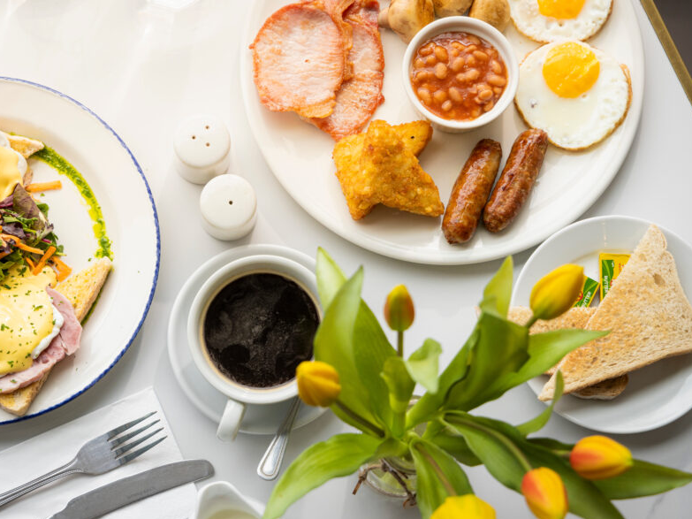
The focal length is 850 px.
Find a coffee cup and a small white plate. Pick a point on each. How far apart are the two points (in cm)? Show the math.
Coffee cup: pixel (245, 379), depth ≈ 59.9 cm
Small white plate: pixel (193, 375), depth ≈ 63.2 cm
Difference across the image ≈ 4.0 cm
Depth difference = 63.2 − 59.9 = 3.3 cm
Total distance = √(difference across the image² + depth difference²) = √(4.0² + 3.3²) = 5.2 cm
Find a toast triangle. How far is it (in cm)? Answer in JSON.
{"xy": [635, 321], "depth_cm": 61.9}
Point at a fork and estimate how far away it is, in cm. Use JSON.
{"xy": [81, 463], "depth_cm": 63.2}
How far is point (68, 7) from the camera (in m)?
0.689
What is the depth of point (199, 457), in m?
0.644
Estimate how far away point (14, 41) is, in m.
0.687
